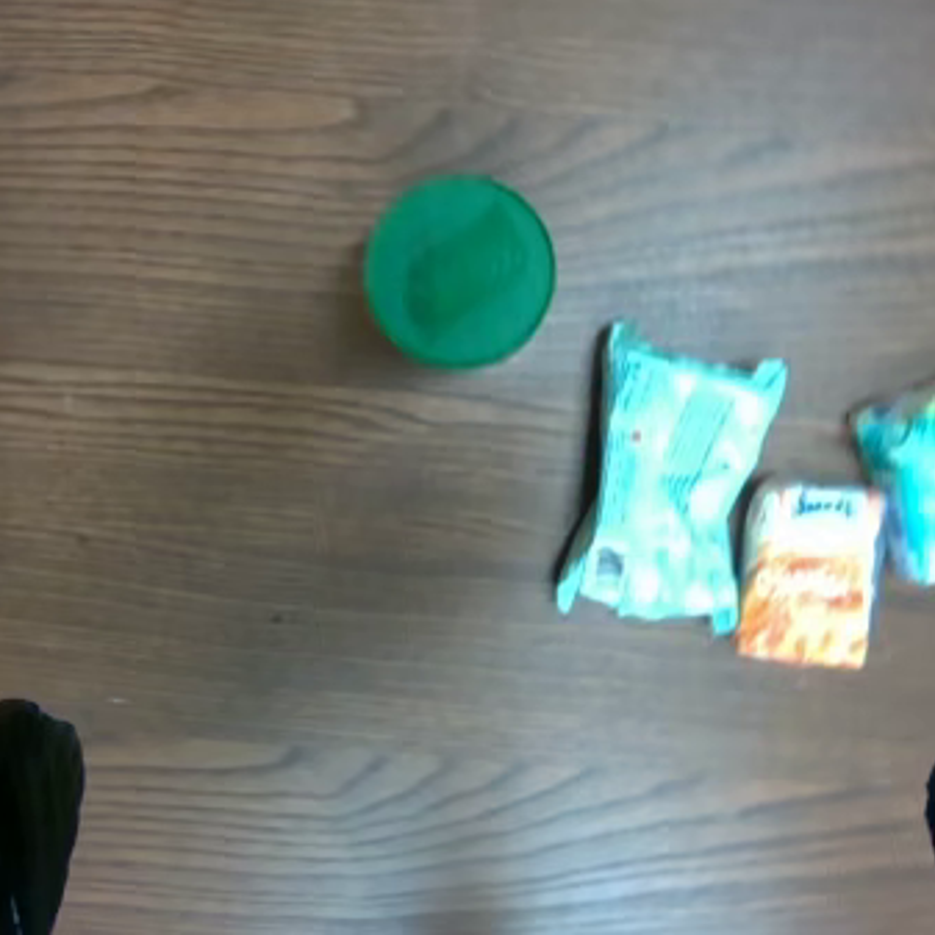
If the camera-carrying gripper advances 19cm, do the fingertips travel past the point even with the teal pouch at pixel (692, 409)? Write 1 for yes and 0 for no.
0
The green cap at pixel (456, 245) is fixed in place; which horizontal direction should the teal pouch be shifted to reach it?
left
